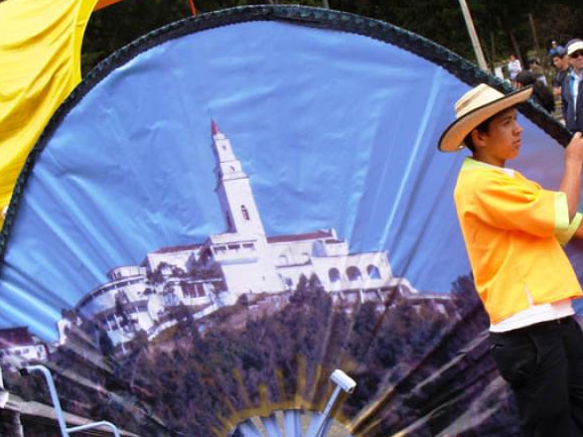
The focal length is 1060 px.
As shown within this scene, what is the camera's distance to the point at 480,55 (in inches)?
1227

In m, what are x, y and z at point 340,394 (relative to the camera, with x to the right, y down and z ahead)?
(0.20, 0.72, 4.33)

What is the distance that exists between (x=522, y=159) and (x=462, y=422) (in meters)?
1.06

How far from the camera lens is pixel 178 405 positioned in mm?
4646

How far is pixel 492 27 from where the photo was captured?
45872mm

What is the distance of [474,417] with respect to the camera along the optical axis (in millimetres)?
4163

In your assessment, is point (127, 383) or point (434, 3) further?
point (434, 3)

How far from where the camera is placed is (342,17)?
4078mm

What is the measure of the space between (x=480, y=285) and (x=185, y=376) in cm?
143

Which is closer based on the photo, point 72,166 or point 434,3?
point 72,166

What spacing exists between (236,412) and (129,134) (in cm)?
127

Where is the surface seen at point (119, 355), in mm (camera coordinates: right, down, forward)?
(-757, 602, 4701)

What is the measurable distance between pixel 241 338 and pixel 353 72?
1.21m

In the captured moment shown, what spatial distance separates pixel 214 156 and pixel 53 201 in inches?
33.1

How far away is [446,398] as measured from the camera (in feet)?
13.8

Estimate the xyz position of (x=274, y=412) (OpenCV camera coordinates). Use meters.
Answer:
(-0.07, 0.82, 4.50)

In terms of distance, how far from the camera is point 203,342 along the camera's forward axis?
4.54 m

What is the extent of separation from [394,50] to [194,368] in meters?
1.61

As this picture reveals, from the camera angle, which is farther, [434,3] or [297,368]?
[434,3]

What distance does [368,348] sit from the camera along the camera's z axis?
4253 millimetres

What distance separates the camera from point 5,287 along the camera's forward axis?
4.88m
